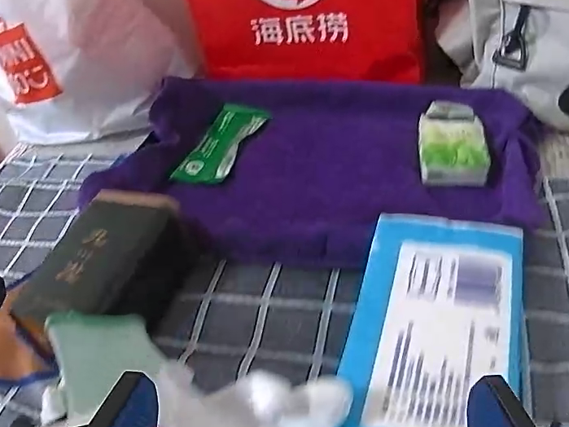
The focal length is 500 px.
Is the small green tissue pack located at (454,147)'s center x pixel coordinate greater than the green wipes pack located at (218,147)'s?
yes
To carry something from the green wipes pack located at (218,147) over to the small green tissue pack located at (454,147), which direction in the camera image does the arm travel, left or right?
right
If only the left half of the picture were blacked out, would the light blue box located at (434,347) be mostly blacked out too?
no
